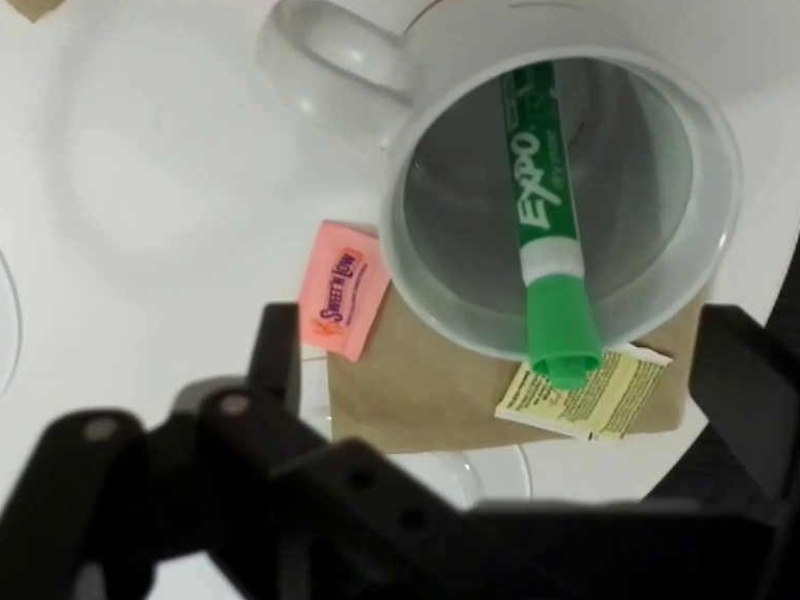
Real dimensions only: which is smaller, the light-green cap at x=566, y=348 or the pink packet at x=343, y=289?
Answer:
the light-green cap
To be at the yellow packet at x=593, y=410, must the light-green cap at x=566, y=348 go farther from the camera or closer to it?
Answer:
farther
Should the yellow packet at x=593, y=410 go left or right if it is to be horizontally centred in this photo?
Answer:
left
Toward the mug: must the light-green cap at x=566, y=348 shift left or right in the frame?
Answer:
left
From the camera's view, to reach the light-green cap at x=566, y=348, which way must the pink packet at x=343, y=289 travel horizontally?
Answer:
right
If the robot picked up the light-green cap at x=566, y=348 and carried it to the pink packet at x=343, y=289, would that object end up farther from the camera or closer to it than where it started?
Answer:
farther
